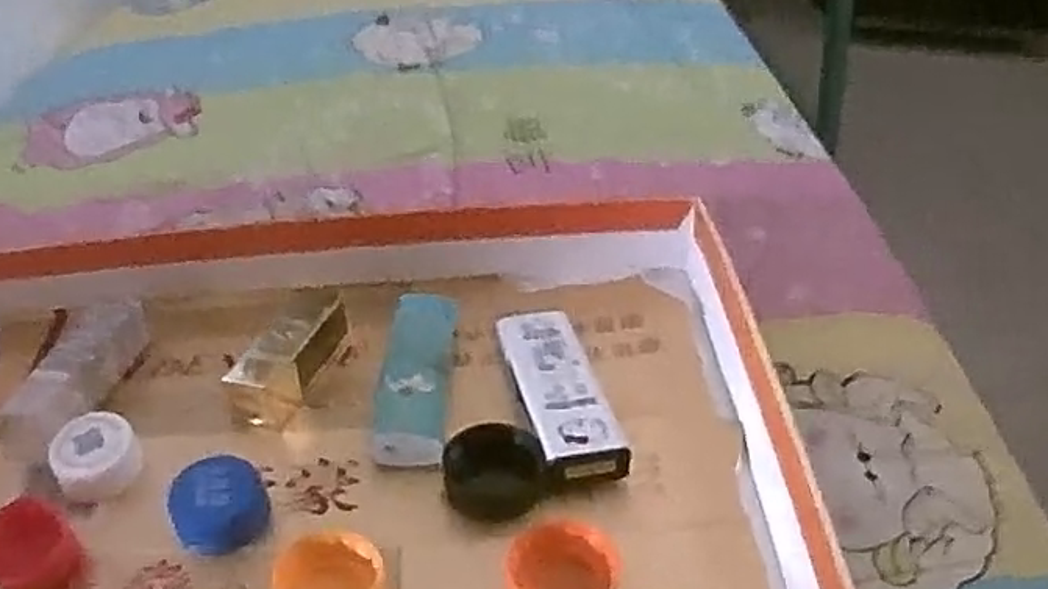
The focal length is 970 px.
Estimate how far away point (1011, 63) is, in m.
1.849
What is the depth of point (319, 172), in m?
0.459
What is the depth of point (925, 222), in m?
1.363
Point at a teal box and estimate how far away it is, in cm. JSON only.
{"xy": [413, 377], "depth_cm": 31.1}
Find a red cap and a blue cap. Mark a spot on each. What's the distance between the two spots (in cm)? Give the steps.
Red cap: pixel (27, 547), depth ~ 26.0 cm
Blue cap: pixel (217, 505), depth ~ 26.8 cm
Difference in the image plane ~ 6.0 cm
Depth difference = 26.8 - 26.0 = 0.8 cm
Total distance = sqrt(difference in the image plane**2 + depth difference**2) = sqrt(6.0**2 + 0.8**2) = 6.1 cm
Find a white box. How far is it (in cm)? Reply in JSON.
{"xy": [564, 394], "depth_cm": 30.0}
